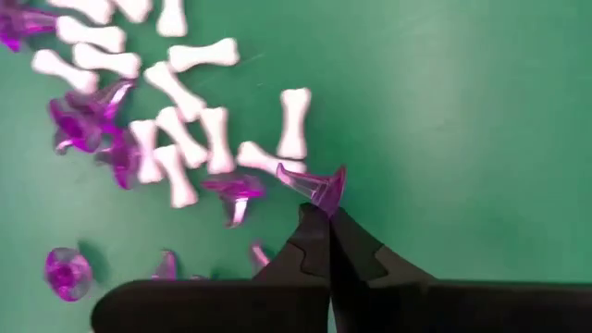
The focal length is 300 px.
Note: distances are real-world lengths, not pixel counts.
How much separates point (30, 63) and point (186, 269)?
102 mm

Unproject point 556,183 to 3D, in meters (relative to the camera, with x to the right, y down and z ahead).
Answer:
(0.088, 0.005, 0.102)

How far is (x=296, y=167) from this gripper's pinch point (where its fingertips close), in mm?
22

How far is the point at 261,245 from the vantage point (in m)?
0.117

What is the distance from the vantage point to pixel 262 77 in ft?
0.356

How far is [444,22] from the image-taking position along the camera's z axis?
0.099 meters

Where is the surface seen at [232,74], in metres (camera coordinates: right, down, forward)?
(-0.024, -0.034, 0.109)

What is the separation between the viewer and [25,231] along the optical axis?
129mm

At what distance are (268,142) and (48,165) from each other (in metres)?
0.094

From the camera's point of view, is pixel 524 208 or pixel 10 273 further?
pixel 10 273

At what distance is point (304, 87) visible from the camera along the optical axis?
0.351 feet

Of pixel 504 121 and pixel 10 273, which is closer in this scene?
pixel 504 121

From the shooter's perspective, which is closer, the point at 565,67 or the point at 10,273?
the point at 565,67

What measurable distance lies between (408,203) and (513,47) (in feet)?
0.203

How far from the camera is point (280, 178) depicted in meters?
0.112

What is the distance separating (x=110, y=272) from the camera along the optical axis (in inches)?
4.94

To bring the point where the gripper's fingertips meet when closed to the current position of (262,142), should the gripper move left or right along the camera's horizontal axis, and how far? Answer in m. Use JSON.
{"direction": "left", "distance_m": 0.024}

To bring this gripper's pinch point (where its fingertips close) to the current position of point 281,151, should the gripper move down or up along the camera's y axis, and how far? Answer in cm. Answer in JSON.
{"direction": "up", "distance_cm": 2.4}

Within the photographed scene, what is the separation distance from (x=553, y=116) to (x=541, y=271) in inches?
2.15

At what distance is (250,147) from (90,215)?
2.96 inches

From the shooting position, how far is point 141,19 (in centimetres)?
10.9

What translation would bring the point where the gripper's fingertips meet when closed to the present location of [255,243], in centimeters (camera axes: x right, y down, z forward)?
(-2.7, 1.1, 0.8)

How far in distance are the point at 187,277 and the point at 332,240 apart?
67 millimetres

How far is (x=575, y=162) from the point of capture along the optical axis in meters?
0.100

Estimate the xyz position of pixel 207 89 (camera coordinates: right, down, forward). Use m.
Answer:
(-0.033, -0.029, 0.111)
